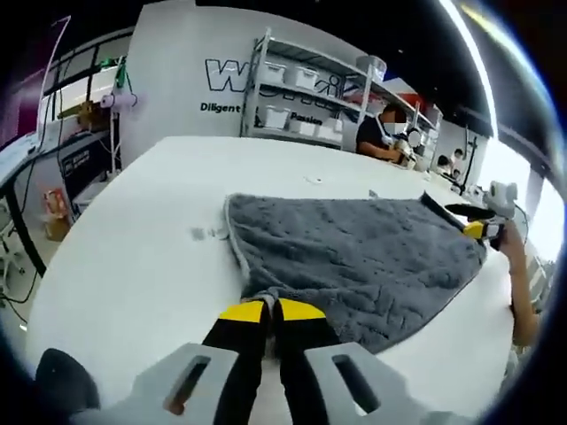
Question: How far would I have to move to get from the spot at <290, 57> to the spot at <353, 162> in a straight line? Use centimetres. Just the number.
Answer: 222.1

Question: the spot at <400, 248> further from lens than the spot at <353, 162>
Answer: no

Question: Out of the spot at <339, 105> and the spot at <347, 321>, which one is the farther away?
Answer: spot at <339, 105>

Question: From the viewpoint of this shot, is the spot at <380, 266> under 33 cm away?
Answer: yes

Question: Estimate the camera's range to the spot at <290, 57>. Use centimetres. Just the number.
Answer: 187.8

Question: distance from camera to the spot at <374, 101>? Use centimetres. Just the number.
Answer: 280.7

